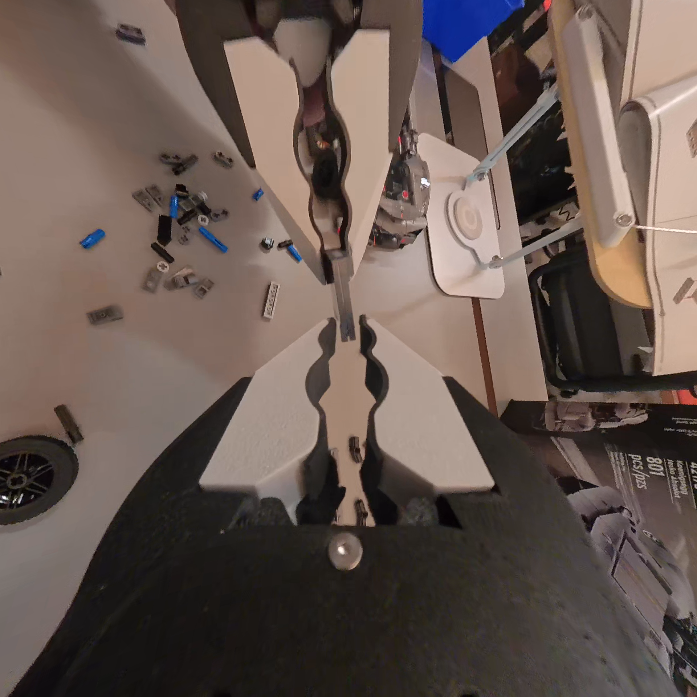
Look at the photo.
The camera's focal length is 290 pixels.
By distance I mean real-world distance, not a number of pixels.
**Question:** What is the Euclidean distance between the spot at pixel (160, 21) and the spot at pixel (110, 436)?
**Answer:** The Euclidean distance from the spot at pixel (160, 21) to the spot at pixel (110, 436) measures 31.8 centimetres.

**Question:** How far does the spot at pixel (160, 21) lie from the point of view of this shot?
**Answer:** From the lens, the spot at pixel (160, 21) is about 23.2 centimetres away.

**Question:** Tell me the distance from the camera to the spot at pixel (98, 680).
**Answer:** The depth of the spot at pixel (98, 680) is 3.7 centimetres.

